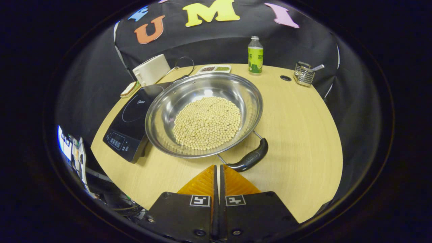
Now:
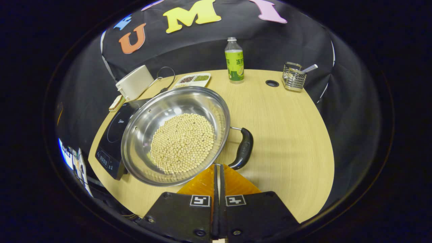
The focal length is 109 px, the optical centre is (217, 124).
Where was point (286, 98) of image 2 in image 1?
[297, 91]
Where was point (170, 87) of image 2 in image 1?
[193, 74]
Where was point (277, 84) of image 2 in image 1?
[290, 79]
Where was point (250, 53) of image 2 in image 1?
[266, 51]
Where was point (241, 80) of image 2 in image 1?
[259, 73]
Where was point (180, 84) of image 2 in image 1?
[203, 72]
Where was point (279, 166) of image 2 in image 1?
[299, 140]
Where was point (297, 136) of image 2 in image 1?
[309, 119]
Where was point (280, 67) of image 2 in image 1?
[291, 66]
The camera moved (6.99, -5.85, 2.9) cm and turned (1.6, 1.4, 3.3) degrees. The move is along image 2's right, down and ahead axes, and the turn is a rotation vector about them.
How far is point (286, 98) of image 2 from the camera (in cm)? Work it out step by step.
Same point in image 1: (297, 91)
Lens distortion: too large to triangulate
Depth by eye ≈ 30.4 cm
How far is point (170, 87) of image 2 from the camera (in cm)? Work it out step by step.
Same point in image 1: (193, 74)
Lens distortion: too large to triangulate
Depth by eye ≈ 48.4 cm
